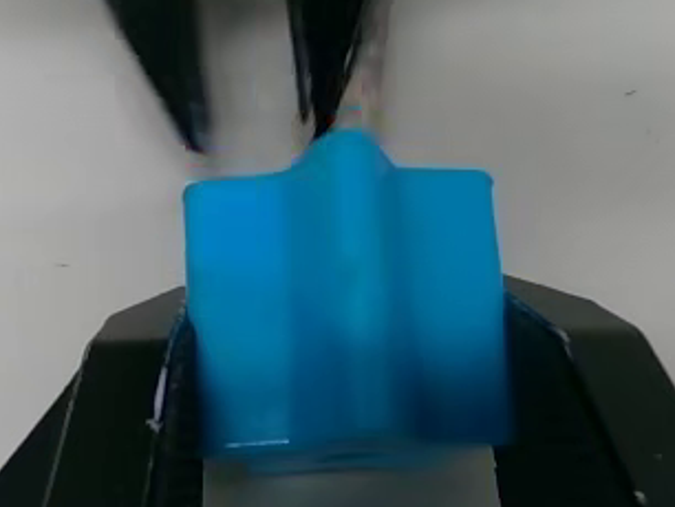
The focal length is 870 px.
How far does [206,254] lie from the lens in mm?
84

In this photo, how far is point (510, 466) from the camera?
8.4 centimetres

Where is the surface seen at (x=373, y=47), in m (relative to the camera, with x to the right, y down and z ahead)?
(0.005, -0.027, 0.114)

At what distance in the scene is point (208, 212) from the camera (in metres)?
0.09

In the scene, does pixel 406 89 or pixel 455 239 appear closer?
pixel 455 239

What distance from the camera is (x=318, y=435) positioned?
76 millimetres

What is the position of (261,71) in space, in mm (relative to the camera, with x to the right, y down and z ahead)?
(-10, -24, 114)

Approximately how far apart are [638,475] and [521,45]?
0.07 m

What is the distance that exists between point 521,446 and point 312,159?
33 mm

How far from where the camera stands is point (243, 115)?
0.11 metres

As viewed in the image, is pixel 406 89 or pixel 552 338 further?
pixel 406 89

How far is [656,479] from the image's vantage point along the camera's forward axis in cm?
6.5

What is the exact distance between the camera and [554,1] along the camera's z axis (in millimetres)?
119

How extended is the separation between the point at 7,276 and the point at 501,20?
0.07 m

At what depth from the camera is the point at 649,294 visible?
10.5 centimetres

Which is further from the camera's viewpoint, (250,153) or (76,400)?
(250,153)

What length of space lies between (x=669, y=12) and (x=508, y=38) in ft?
0.07

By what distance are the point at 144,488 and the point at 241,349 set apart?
0.02 metres

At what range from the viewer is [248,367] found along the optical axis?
0.264 ft

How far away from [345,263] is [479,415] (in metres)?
0.02

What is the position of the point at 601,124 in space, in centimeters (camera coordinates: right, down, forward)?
(3.3, -1.6, 11.3)
